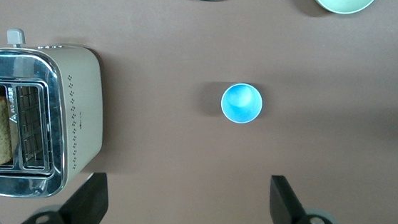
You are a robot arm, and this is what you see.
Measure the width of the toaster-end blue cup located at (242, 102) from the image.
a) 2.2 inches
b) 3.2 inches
b
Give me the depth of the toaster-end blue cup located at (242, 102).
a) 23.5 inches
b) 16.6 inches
a
